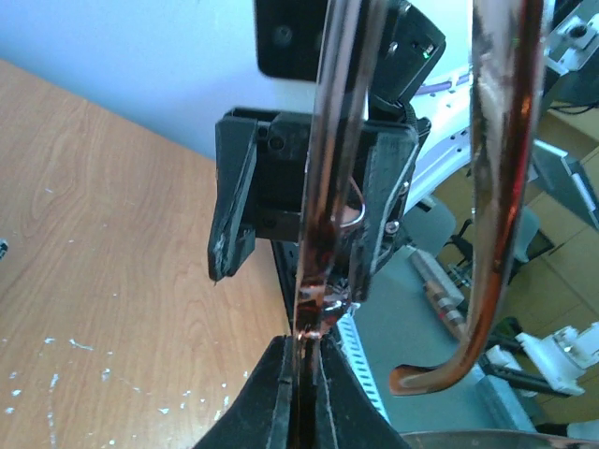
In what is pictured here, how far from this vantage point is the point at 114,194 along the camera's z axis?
0.47 meters

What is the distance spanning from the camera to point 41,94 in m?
0.52

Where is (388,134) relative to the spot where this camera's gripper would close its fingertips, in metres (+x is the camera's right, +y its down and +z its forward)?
(0.040, -0.076, 0.068)

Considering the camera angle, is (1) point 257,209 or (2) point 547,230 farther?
(2) point 547,230

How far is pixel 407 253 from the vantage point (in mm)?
1001

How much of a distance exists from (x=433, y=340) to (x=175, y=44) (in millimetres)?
723

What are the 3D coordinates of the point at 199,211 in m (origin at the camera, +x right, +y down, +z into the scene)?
(-0.146, -0.021, 0.555)

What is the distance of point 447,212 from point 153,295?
1483 millimetres

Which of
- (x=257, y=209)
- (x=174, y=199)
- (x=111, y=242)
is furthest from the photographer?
(x=174, y=199)

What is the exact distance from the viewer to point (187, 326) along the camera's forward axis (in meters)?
0.39

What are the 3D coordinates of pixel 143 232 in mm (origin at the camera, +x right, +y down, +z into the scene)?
(-189, 8, 452)

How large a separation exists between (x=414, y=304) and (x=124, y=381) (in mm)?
628

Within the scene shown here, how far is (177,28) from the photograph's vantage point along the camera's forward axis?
1.939 feet

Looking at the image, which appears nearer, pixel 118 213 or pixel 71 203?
pixel 71 203

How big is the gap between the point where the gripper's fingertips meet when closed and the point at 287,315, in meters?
0.43

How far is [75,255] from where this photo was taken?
0.37 meters

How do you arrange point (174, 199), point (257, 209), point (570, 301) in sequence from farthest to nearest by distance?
point (570, 301)
point (174, 199)
point (257, 209)

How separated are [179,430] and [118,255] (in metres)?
0.20

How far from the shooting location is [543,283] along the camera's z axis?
114.81 inches

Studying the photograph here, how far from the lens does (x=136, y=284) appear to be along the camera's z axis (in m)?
0.39

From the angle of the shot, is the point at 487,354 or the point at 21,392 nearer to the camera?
the point at 21,392

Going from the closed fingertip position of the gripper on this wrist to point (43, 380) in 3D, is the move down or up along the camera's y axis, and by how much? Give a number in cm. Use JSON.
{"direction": "down", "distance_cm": 8.3}

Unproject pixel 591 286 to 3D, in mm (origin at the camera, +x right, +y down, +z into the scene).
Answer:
(2139, 443, 2629)

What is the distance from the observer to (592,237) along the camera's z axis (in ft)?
8.99

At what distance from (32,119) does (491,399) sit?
0.86 m

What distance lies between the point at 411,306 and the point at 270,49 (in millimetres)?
713

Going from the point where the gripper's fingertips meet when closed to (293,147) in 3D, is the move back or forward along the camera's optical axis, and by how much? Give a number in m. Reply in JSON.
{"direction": "forward", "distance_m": 0.080}
